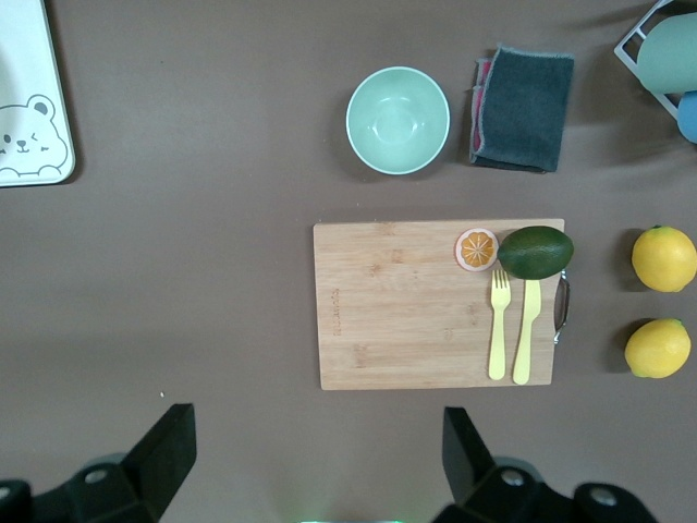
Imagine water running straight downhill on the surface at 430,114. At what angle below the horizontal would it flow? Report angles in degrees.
approximately 45 deg
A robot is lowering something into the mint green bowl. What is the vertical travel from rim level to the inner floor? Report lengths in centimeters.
approximately 3 cm
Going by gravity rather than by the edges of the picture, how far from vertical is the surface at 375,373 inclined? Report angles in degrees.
approximately 89 deg
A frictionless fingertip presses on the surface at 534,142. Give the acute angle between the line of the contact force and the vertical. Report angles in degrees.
approximately 8 deg
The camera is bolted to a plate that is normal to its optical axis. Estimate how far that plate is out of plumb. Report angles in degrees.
approximately 78 deg
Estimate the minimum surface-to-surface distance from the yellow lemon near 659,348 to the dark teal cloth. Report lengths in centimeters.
approximately 24 cm
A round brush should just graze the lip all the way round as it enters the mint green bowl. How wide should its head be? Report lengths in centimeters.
approximately 11 cm
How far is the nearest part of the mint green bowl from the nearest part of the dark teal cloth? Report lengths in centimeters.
approximately 4 cm
